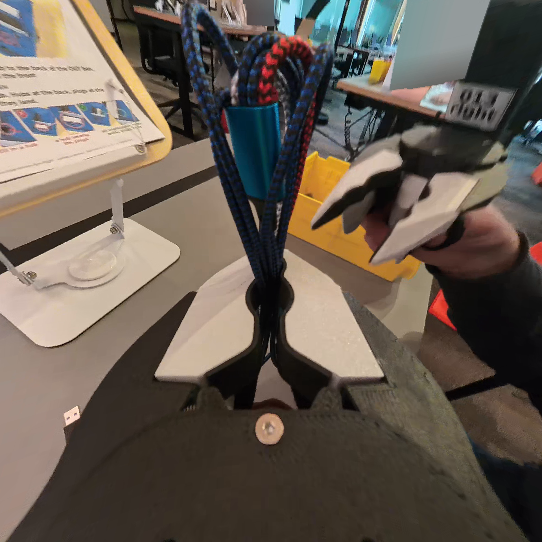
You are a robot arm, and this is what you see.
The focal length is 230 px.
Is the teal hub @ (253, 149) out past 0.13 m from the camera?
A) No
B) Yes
A
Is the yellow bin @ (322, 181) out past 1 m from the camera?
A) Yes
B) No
B
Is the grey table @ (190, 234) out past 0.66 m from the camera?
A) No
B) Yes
A
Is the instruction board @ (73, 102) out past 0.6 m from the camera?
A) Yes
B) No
B
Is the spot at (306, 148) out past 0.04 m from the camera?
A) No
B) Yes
B
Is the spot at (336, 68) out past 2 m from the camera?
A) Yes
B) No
A
